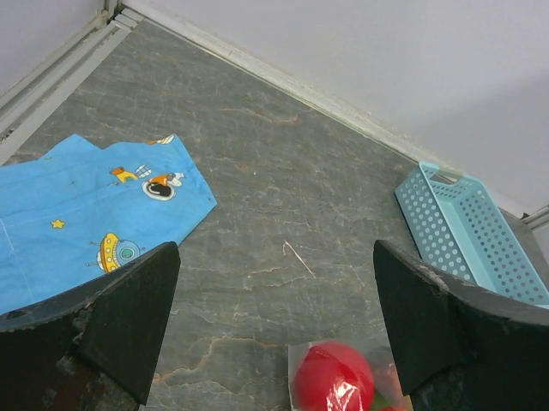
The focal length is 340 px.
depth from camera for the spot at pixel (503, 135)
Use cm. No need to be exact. Approximately 79 cm
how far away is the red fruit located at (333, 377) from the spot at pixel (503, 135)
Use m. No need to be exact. Approximately 0.76 m
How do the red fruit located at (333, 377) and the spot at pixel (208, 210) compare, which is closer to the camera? The red fruit located at (333, 377)
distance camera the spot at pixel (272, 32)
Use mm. Approximately 672 mm
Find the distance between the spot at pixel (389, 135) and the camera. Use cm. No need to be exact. Approximately 81 cm
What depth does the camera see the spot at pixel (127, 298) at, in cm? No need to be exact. Approximately 10 cm
